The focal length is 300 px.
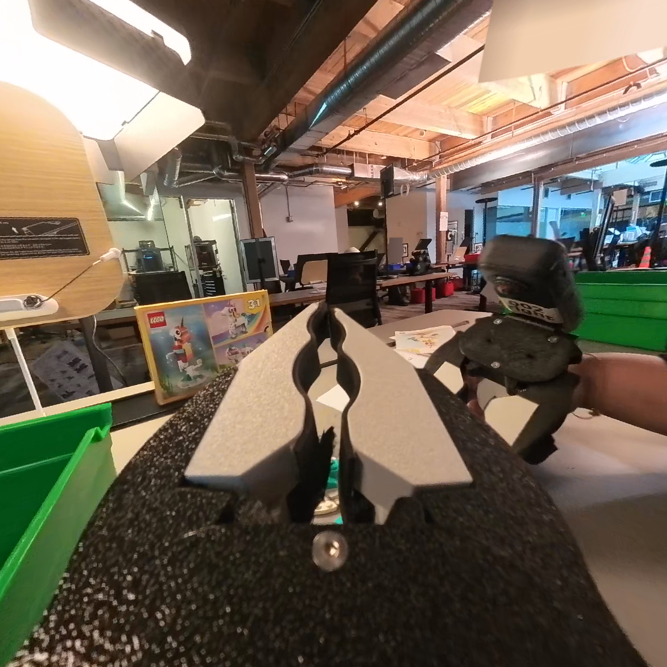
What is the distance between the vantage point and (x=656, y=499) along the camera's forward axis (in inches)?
8.17

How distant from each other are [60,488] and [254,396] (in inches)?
3.70

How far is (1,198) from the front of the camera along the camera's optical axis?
273 mm

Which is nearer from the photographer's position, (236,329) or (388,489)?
(388,489)

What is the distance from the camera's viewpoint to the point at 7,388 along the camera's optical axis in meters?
2.915

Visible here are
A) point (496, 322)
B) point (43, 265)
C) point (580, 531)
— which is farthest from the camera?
point (43, 265)

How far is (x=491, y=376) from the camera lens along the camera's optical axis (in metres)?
0.233

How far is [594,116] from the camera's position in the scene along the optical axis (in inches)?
180.44

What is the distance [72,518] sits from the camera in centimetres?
11.6

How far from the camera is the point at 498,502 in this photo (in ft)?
0.198

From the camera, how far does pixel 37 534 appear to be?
0.297 ft

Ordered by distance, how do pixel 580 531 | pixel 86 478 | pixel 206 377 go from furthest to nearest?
1. pixel 206 377
2. pixel 580 531
3. pixel 86 478

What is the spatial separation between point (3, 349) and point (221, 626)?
22.512 ft

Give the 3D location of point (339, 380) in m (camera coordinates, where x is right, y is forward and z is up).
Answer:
(0.002, 0.110, -0.017)

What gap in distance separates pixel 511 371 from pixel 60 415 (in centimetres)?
29.4

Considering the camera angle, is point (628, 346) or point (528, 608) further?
point (628, 346)

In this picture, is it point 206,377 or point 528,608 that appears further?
point 206,377

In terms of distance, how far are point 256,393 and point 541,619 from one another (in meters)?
0.071

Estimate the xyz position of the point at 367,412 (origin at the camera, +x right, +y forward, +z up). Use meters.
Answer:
(0.009, 0.080, -0.021)

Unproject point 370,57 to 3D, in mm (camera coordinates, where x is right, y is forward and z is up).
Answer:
(338, 2846, 2519)

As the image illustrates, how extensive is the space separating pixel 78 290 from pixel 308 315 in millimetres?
303

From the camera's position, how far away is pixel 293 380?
9.0 centimetres

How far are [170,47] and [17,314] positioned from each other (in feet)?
1.263
